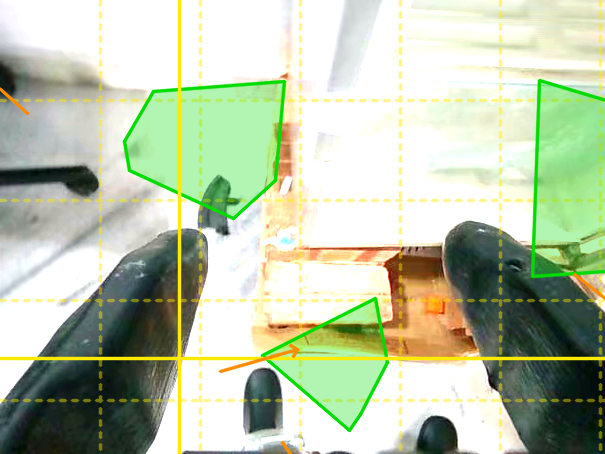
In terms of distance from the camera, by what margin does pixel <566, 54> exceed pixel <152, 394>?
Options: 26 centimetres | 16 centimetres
26 centimetres

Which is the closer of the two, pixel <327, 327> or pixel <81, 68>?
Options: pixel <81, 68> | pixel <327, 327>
pixel <327, 327>

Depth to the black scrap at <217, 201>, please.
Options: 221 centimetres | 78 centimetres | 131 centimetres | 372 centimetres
78 centimetres

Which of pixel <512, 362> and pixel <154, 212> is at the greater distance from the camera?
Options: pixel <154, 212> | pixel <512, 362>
pixel <154, 212>

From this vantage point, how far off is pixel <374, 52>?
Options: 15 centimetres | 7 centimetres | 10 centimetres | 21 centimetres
21 centimetres

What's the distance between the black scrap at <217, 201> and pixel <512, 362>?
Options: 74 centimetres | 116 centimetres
74 centimetres

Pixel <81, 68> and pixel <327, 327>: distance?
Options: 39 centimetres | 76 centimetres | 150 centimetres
76 centimetres

